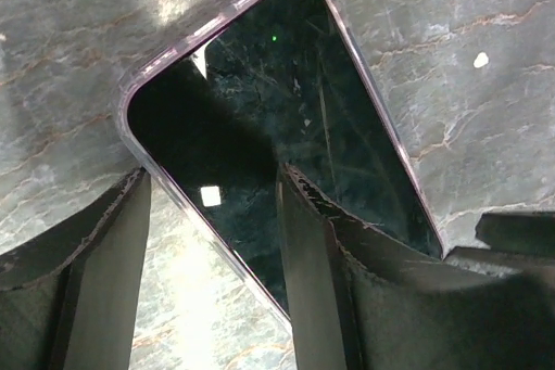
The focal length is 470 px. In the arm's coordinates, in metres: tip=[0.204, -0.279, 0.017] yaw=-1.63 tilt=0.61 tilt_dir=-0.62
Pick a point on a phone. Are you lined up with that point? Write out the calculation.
Phone: pixel (253, 99)
Spot straight below the gripper: (208, 172)
Offset right in the picture ≈ 0.015 m
Offset up in the picture ≈ 0.023 m
Picture right, in the arm's axes = (cos(yaw), sin(yaw)) = (cos(-1.63), sin(-1.63)) = (-0.059, -0.998)
Picture up, in the arm's axes = (-sin(yaw), cos(yaw)) = (0.998, -0.059)
Move = offset right × picture right + offset up × picture up = 0.015 × (-0.059, -0.998) + 0.023 × (0.998, -0.059) = (0.022, -0.016) m
New position = tip + move = (0.204, -0.279) + (0.022, -0.016) = (0.226, -0.295) m
Distance to move = √(0.022² + (-0.016)²) = 0.027 m
Lined up (within 0.02 m)? 0.027 ≥ 0.02, so no
